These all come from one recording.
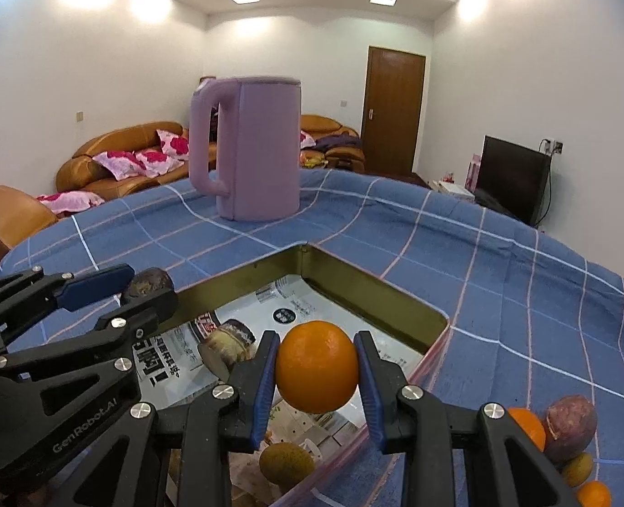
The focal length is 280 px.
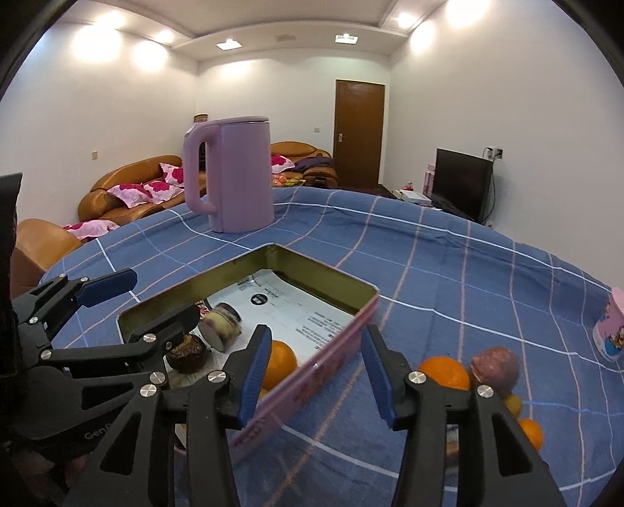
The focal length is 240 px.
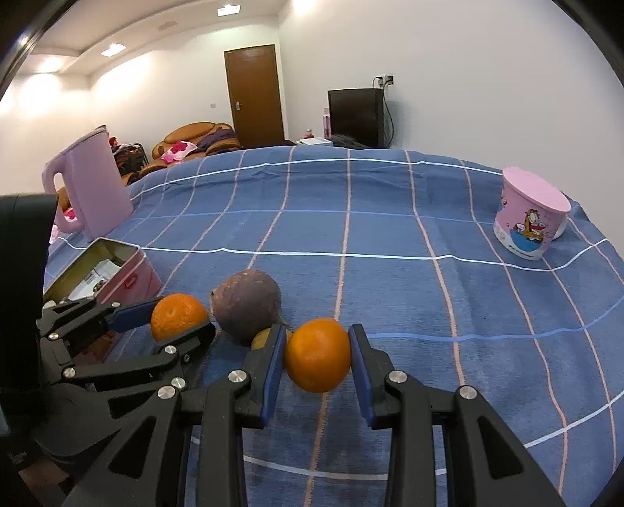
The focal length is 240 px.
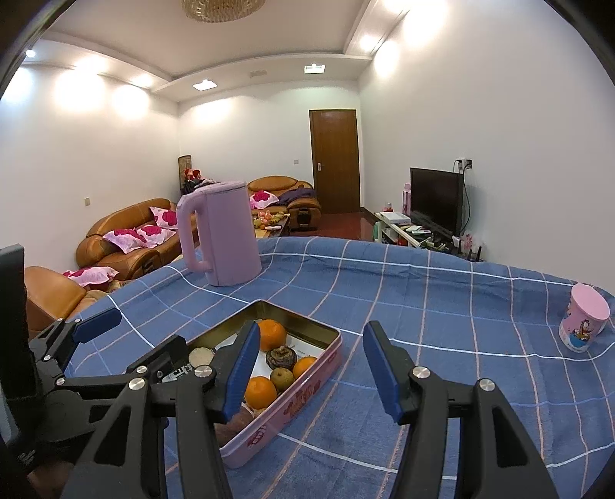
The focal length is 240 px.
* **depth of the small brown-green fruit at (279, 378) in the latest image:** 9.2 inches.
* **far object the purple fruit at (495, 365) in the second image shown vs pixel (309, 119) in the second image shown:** Pixel (309, 119) in the second image shown.
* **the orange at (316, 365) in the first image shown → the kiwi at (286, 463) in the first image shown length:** 2.4 inches.
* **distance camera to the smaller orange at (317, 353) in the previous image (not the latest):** 3.9 inches.
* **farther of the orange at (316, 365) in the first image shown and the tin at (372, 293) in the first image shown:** The tin.
